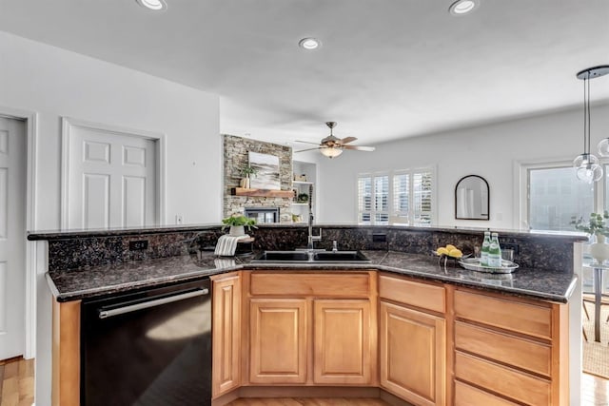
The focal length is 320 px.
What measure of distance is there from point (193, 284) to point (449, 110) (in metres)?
4.23

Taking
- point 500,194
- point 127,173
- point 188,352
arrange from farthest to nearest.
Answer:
1. point 500,194
2. point 127,173
3. point 188,352

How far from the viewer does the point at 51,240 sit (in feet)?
6.15

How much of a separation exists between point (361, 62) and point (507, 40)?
117 centimetres

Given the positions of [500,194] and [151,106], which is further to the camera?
[500,194]

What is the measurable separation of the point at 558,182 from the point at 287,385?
4.91m

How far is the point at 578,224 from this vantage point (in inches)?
121

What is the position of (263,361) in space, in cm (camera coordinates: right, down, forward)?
(-27, 104, 212)

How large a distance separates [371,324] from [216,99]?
10.2 feet

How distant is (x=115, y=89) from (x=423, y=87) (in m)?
3.21

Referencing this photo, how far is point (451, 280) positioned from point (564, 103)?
3916mm

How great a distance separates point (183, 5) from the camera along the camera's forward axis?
2.15 metres

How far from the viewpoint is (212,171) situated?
3883mm

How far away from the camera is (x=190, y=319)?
182 cm

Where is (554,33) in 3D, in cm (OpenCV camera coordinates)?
(191, -129, 246)

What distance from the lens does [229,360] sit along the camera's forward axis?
205 centimetres

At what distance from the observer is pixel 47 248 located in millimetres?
1873

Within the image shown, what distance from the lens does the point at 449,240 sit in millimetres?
2432

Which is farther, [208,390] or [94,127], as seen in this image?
[94,127]

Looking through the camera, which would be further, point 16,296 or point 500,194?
point 500,194

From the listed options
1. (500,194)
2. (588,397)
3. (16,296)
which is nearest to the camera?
(588,397)

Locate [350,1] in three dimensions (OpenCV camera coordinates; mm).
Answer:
(299, -1305, 2088)

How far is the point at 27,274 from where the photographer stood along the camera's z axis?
262 cm
